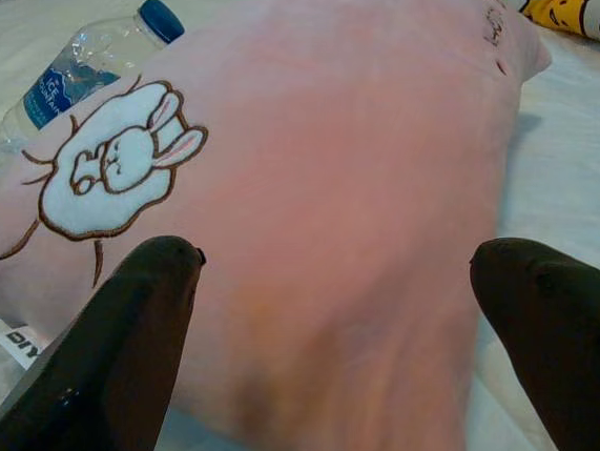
<question>Which object, point 445,79 or point 151,248, has more distance to the camera?</question>
<answer>point 445,79</answer>
<question>Which is closest to the camera between point 400,8 and point 81,125?</question>
<answer>point 81,125</answer>
<question>As seen in the photo, which lies farther from the camera: point 135,255 or point 550,173?</question>
<answer>point 550,173</answer>
<question>What's the depth of point 391,132 in this frame? Give it in m.</question>
<answer>0.179</answer>
<question>Compute the norm of the vector from point 550,173 to point 151,248. Give it in m.</question>
<answer>0.347</answer>
